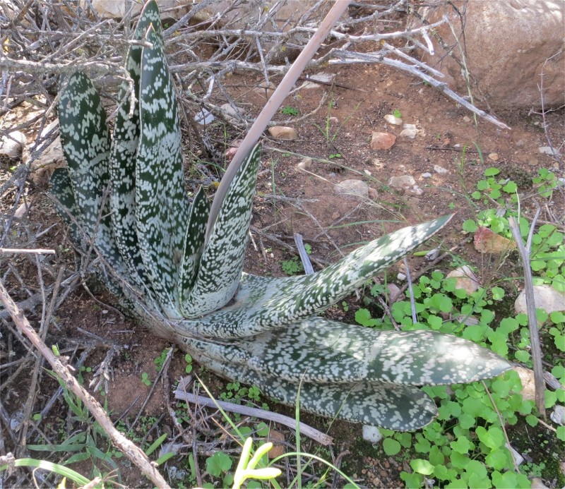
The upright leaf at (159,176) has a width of 2.3 cm.
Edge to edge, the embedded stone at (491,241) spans 1.4 cm.
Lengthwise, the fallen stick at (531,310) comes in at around 10.4 cm.
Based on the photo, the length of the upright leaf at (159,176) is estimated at 14.1 cm.
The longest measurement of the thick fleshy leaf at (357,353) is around 15.2 cm.
